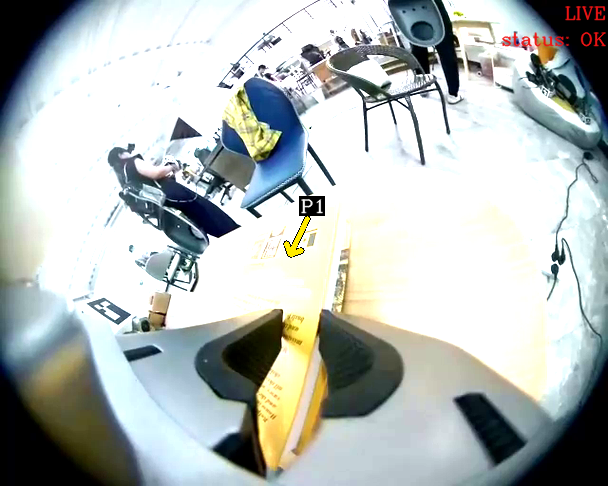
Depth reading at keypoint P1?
Approximately 13.5 centimetres
